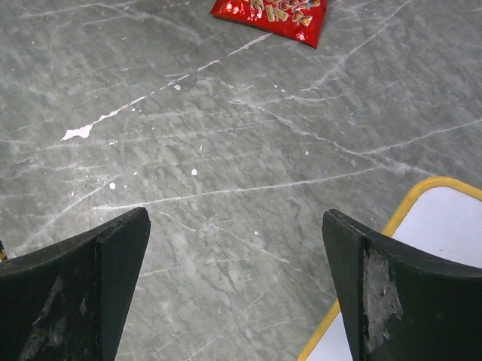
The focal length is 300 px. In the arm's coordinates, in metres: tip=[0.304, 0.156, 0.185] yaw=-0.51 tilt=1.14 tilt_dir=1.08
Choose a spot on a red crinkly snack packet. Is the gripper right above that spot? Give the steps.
Red crinkly snack packet: at (294, 19)
Where the gripper would land: (247, 235)
Offset right in the picture: about 0.056 m
Offset up in the picture: about 0.263 m
Picture right, in the arm's axes = (cos(yaw), sin(yaw)) = (cos(-0.51), sin(-0.51)) = (0.873, -0.488)
Picture up, in the arm's axes = (-sin(yaw), cos(yaw)) = (0.488, 0.873)
Move = offset right * picture right + offset up * picture up = 0.056 * (0.873, -0.488) + 0.263 * (0.488, 0.873) = (0.177, 0.202) m
New position = tip + move = (0.304, 0.156) + (0.177, 0.202) = (0.481, 0.358) m
Distance to move = sqrt(0.177^2 + 0.202^2) = 0.269 m
Lined up (within 0.02 m)? 0.269 >= 0.02, so no
